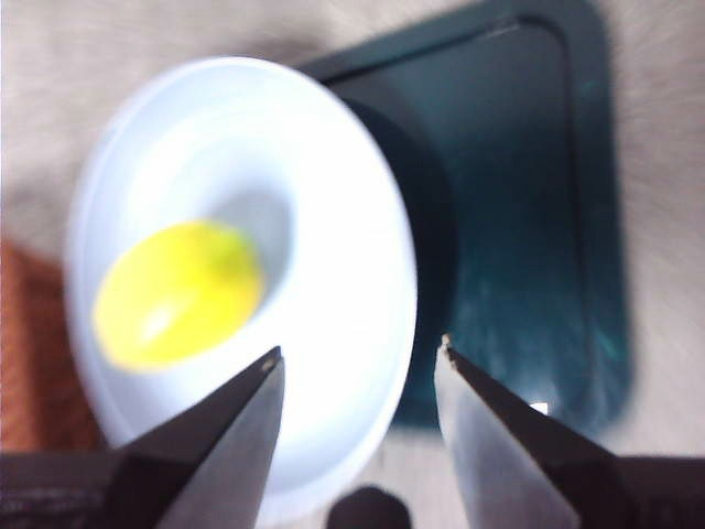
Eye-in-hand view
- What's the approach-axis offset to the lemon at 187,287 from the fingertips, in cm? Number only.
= 7.0
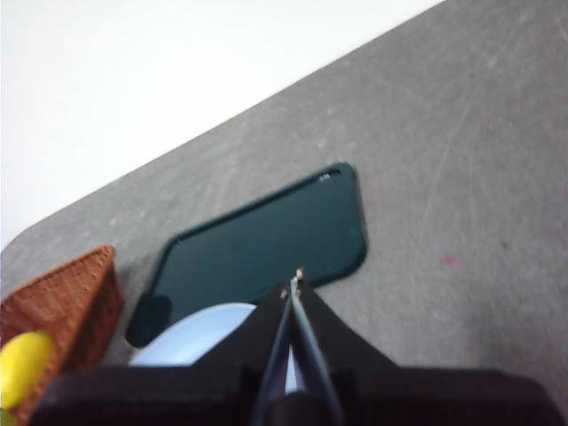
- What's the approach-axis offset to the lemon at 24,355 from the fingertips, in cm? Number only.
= 21.1
